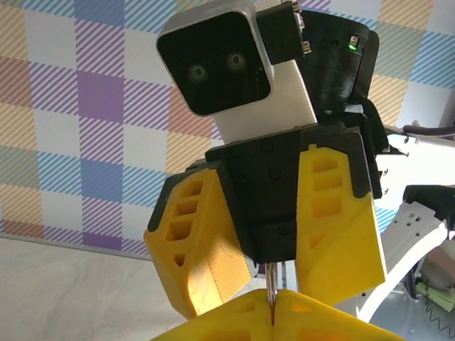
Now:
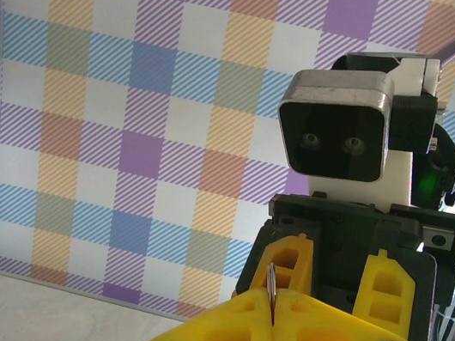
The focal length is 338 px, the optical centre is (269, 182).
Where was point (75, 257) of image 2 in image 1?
[49, 209]
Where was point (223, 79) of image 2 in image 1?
[182, 5]
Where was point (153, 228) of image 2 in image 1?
[125, 175]
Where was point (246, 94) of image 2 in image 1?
hidden
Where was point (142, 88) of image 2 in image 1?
[90, 20]
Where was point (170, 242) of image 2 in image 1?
[145, 187]
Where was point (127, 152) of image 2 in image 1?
[85, 95]
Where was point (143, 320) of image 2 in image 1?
[127, 266]
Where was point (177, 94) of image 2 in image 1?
[132, 25]
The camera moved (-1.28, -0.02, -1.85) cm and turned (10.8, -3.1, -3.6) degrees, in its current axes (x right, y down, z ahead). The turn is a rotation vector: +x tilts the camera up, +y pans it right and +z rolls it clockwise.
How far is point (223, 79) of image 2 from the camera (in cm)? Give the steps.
Same point in image 1: (182, 5)
Lens distortion: small
Without the rotation = (182, 5) rotated by (-10.8, 3.1, 3.6) degrees = (215, 77)
Parallax in x = 215 - 223 = -8 px, too small to triangulate
Depth ≈ 65.6 cm
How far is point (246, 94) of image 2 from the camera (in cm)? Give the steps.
Same point in image 1: hidden, so can't triangulate
Depth ≈ 65.9 cm
